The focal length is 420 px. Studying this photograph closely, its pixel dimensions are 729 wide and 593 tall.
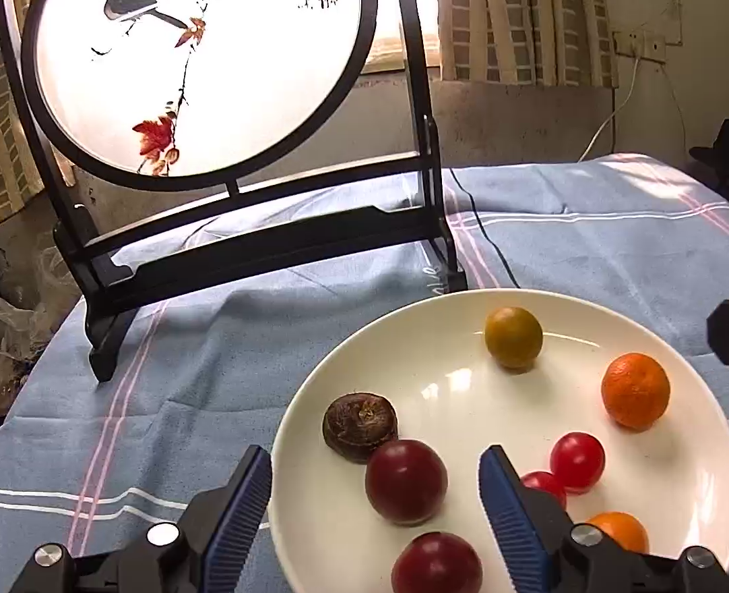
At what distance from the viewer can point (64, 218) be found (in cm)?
31.6

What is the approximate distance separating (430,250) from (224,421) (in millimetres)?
240

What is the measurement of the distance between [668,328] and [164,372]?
42.1cm

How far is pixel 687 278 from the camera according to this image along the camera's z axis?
0.315 m

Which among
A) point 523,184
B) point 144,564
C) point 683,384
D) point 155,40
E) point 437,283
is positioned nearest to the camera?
point 144,564

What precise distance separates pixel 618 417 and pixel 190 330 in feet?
1.145

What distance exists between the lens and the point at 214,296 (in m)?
0.400

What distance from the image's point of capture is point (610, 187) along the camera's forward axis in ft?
1.610

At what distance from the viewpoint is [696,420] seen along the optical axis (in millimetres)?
176

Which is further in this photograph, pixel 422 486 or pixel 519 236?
pixel 519 236

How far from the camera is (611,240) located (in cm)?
38.5

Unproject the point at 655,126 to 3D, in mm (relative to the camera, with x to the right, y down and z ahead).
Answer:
(829, -528, 914)

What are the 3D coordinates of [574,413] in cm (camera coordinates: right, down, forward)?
(12.8, 6.8, 22.1)

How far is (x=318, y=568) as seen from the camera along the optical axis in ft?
0.506

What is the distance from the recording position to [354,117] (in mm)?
967

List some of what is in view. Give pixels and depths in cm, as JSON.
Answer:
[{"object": "white plate", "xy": [696, 494], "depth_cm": 14.8}, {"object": "dark plum", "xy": [405, 481], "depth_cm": 17.3}]

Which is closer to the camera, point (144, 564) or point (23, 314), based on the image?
point (144, 564)

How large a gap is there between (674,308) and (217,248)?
415 millimetres
